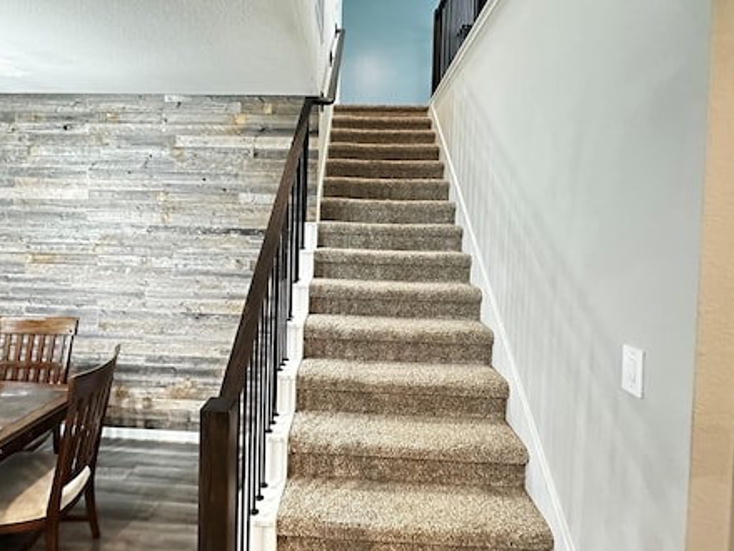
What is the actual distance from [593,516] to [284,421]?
3.71 ft

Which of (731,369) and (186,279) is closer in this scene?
(731,369)

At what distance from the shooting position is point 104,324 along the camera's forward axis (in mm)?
3502

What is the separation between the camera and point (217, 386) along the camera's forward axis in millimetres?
3503

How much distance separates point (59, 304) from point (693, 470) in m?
3.75

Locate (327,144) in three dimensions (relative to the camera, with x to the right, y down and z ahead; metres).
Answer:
(-0.31, -1.01, 3.78)

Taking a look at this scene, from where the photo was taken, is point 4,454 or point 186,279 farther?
point 186,279

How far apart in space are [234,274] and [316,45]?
163 centimetres

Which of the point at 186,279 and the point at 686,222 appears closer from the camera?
the point at 686,222

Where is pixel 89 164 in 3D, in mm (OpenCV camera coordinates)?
(-1996, -798, 3417)

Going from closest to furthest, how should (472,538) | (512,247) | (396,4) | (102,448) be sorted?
(472,538) < (512,247) < (102,448) < (396,4)

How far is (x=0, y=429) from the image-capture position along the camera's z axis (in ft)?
6.89

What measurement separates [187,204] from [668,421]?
309 centimetres

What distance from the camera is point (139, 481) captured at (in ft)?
9.94

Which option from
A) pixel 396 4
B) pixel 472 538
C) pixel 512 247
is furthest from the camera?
pixel 396 4

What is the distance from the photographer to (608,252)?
1478 millimetres

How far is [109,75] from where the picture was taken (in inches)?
115

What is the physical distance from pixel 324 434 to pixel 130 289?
218 cm

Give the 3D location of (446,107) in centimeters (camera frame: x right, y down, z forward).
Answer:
(62, -134, 395)

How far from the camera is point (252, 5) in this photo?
76.8 inches

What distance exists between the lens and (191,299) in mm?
3509

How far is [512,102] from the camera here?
2352mm

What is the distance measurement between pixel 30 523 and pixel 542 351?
218cm
